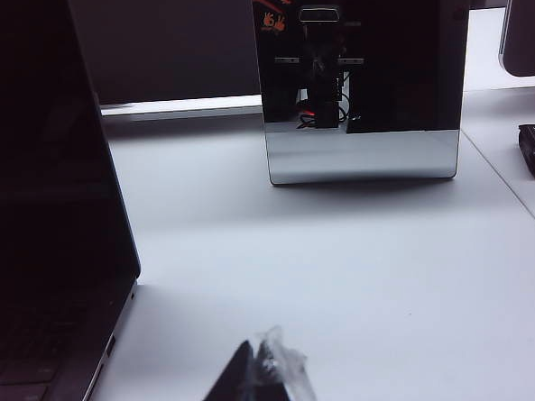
- the laptop at (70,268) lateral displacement: 161 mm left
- end effector to the laptop at (70,268) axial: 163 mm
